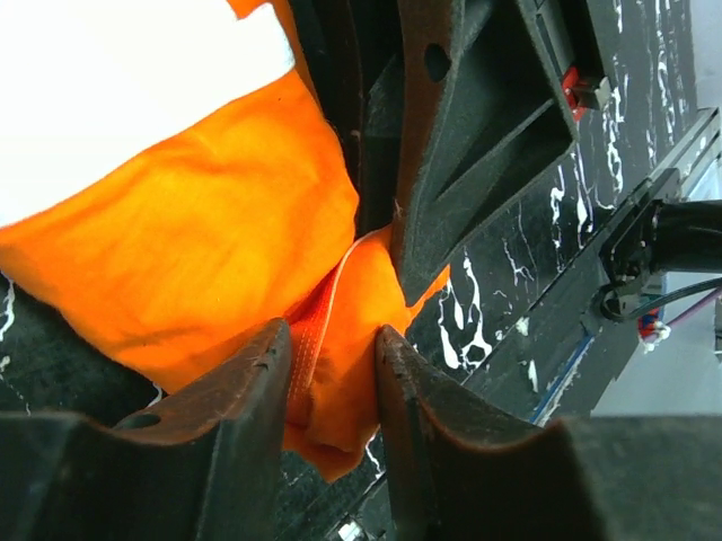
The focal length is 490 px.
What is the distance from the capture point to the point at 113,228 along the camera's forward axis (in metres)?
0.11

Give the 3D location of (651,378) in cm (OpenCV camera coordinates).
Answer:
(28.6, 10.6, 49.0)

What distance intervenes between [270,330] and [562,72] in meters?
0.12

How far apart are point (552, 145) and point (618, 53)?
30.8 centimetres

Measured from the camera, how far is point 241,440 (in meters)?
0.07

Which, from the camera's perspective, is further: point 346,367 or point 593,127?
point 593,127

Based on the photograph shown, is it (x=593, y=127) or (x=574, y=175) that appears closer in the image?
(x=574, y=175)

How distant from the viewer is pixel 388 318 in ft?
0.51

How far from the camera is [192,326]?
0.13 m

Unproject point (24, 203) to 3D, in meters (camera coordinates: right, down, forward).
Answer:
(-0.071, -0.014, 0.099)

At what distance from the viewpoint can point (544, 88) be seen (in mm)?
149

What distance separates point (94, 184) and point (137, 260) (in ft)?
0.07

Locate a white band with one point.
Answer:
[94,102]

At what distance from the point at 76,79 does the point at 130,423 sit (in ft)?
0.26

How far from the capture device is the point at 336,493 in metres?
0.20

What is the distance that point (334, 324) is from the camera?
143 millimetres

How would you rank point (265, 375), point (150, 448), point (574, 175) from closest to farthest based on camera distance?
point (150, 448) → point (265, 375) → point (574, 175)

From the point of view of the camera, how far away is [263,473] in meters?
0.08
